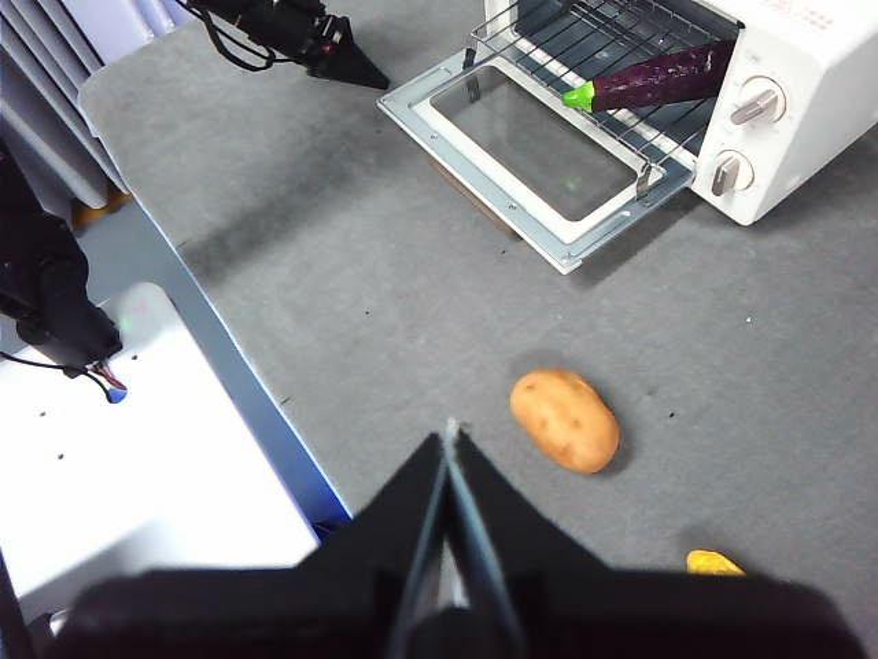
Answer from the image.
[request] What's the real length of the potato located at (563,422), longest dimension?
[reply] Approximately 8.9 centimetres.
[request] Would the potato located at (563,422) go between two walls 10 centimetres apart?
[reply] Yes.
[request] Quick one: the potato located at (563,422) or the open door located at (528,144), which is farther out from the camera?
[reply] The open door.
